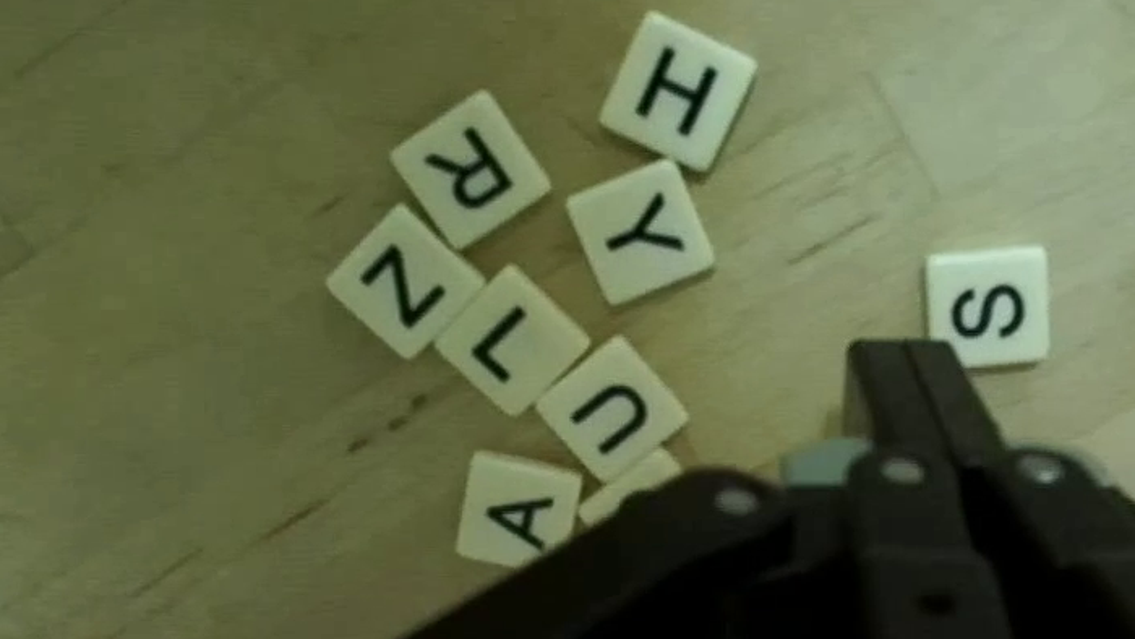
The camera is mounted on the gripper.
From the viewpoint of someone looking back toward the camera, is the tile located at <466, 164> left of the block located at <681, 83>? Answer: no
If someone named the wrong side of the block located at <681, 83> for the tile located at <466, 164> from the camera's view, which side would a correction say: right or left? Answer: left
